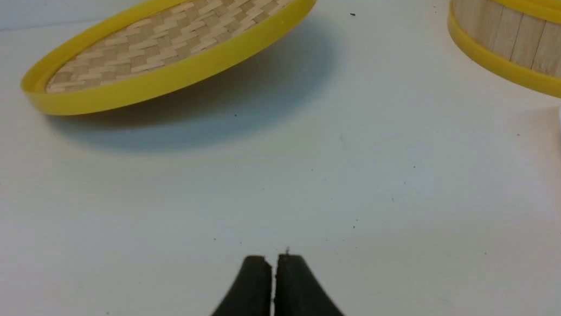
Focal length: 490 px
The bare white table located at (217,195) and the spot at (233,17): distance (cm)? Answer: Roughly 20.9 cm.
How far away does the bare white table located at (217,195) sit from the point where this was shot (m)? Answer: Somewhere near 0.332 m.
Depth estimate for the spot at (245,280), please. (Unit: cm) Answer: 9.9 cm from the camera.
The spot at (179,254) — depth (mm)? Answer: Its depth is about 295 mm.
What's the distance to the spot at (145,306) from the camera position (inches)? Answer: Roughly 10.6 in.
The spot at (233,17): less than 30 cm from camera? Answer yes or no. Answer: No
